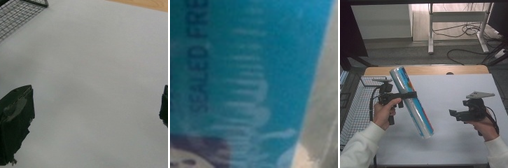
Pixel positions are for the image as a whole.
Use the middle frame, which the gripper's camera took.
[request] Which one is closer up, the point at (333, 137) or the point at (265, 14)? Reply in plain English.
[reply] It's the point at (265, 14).
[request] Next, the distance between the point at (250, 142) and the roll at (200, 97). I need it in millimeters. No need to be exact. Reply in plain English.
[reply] That's roughly 13 millimeters.
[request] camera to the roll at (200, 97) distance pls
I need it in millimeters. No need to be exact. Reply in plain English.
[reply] 58 millimeters.
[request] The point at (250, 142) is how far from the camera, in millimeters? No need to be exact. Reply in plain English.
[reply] It's roughly 65 millimeters from the lens.
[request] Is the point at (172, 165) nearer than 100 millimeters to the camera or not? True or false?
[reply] True.
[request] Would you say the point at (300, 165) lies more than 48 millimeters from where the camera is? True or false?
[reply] True.
